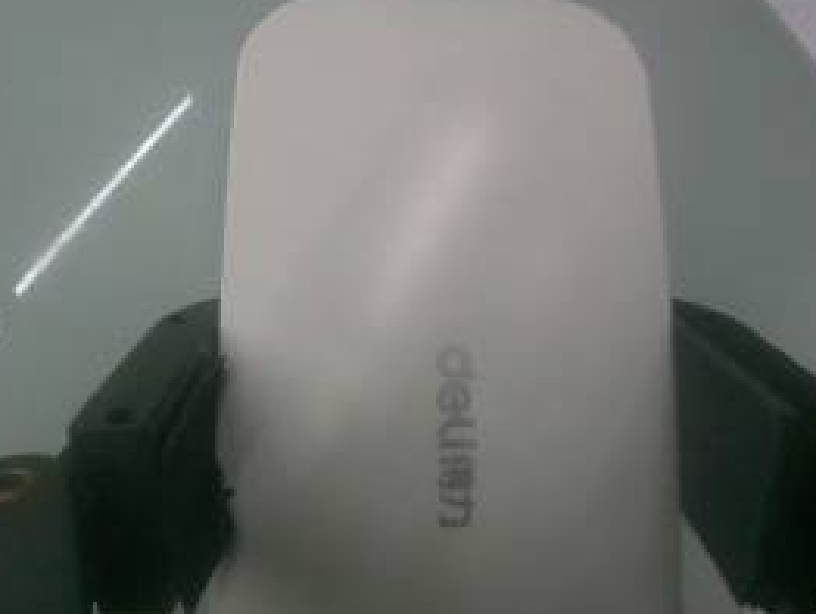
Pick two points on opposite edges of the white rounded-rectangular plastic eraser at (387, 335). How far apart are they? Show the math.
Physical size ≈ 5.8 cm
Edges: (222, 335), (668, 335)
Apparent size = 668 - 222 = 446 px
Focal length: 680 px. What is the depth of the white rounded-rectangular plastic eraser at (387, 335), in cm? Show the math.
Depth = focal length * physical size / apparent size = 680 * 5.8 / 446 = 8.8 cm
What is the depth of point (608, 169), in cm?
9.2
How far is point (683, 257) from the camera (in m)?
0.159
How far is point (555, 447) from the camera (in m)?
0.085
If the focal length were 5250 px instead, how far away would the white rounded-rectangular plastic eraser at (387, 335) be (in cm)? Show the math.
Depth = focal length * physical size / apparent size = 5250 * 5.8 / 446 = 68.3 cm
